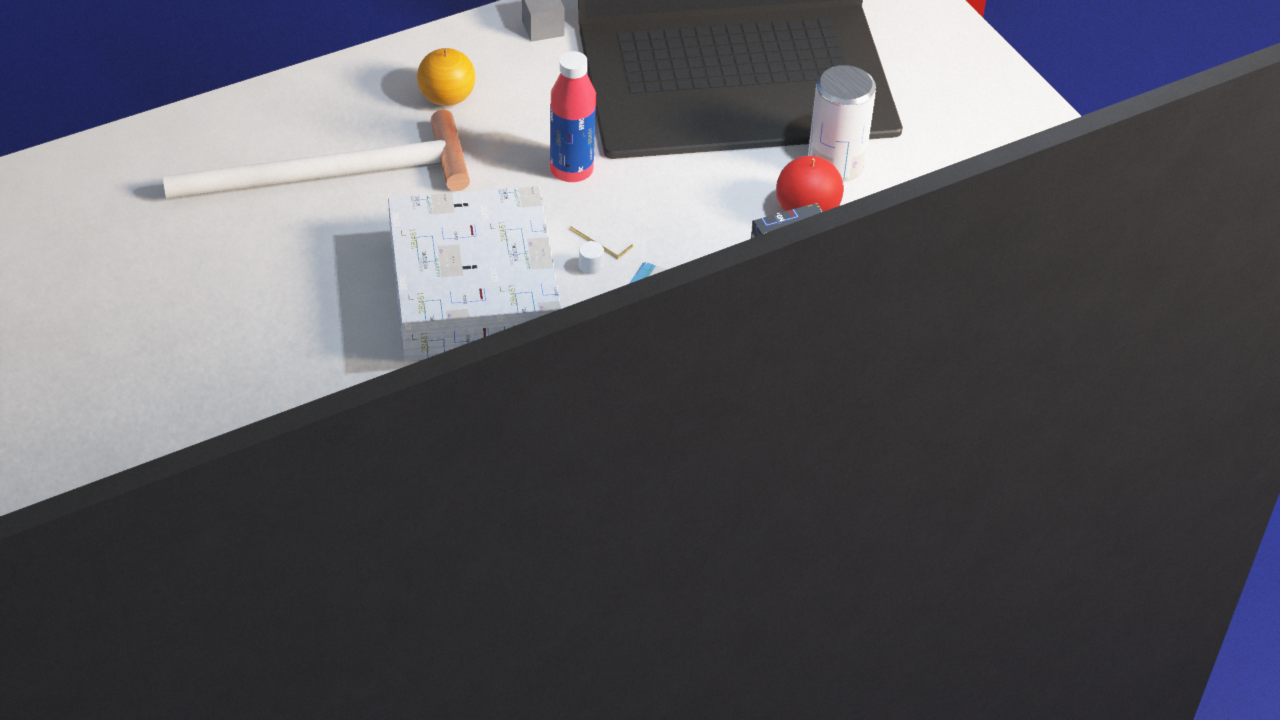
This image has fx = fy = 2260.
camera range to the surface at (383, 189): 2.5 metres
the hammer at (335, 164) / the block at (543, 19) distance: 0.3 metres
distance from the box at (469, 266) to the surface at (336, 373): 0.2 metres
